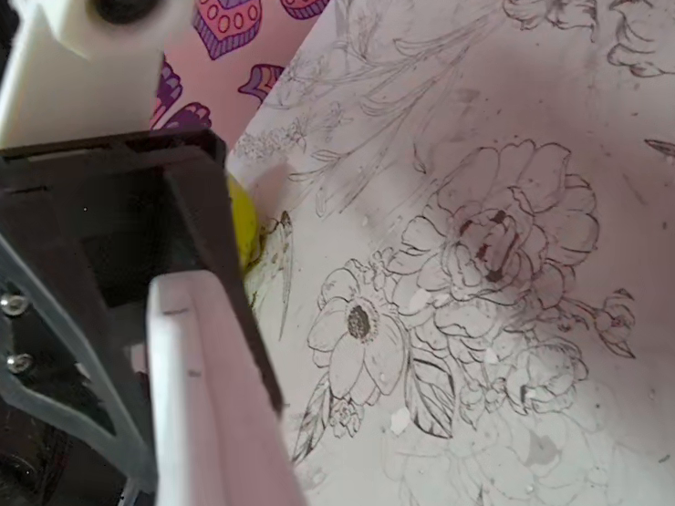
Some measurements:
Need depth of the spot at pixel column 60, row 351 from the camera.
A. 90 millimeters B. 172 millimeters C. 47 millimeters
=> B. 172 millimeters
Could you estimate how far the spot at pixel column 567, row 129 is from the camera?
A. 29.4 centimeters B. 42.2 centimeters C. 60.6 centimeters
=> A. 29.4 centimeters
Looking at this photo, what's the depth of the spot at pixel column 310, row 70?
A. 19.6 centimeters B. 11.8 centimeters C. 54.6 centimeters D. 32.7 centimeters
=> C. 54.6 centimeters
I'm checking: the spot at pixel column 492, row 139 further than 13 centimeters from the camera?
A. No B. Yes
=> B. Yes
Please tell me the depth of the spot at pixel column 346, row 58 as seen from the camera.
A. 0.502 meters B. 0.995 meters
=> A. 0.502 meters
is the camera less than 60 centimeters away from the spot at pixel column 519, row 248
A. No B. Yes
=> B. Yes
